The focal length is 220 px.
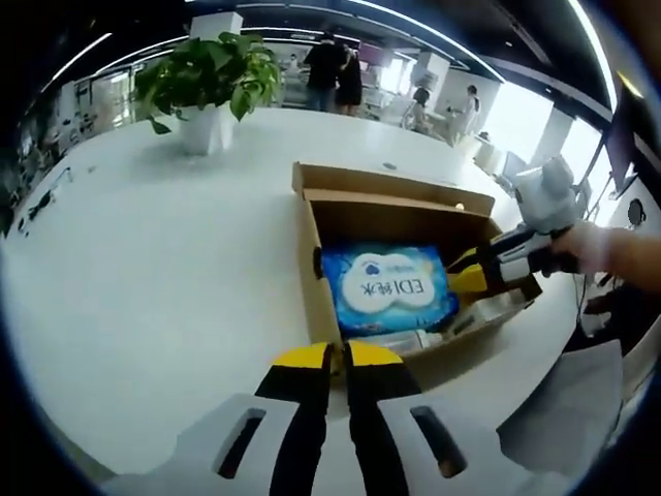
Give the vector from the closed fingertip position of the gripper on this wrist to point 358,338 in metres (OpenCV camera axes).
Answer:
(0.021, 0.033, 0.060)

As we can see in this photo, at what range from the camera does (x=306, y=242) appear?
19.9 cm

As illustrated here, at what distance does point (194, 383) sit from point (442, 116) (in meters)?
4.238

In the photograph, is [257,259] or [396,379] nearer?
[396,379]

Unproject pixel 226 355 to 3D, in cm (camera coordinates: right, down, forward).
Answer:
(-10.4, 10.2, 16.6)

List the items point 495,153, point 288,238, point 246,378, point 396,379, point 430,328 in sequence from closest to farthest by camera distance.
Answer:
point 396,379, point 246,378, point 430,328, point 288,238, point 495,153

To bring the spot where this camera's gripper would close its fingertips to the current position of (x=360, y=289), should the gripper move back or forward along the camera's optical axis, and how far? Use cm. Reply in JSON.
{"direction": "forward", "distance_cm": 9.3}

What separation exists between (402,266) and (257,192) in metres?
0.260

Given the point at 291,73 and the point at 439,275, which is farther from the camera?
the point at 291,73

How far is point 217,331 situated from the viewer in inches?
7.06

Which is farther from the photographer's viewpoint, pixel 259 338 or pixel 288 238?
pixel 288 238

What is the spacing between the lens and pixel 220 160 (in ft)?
1.331

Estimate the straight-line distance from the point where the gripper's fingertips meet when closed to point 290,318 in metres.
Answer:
0.101

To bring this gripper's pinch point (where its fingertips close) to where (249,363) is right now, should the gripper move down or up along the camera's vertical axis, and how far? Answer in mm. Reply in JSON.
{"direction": "down", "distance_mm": 57}

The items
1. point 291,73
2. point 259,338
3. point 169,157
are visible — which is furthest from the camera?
point 291,73

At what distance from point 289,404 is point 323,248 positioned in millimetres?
190

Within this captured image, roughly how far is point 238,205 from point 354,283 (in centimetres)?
22.4

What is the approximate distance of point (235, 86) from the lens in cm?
28.3

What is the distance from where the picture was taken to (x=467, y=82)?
12.039 ft

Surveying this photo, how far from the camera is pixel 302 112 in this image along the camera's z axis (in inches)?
33.59

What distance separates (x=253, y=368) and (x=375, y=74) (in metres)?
3.664

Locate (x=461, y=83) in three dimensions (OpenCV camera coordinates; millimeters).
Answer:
(3199, -4251, 3810)

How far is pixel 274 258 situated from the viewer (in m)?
0.260

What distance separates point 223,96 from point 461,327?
0.559 metres

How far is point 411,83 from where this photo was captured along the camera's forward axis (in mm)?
2659

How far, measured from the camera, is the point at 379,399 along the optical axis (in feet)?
0.202

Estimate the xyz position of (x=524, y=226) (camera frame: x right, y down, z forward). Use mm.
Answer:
(229, -24, 196)
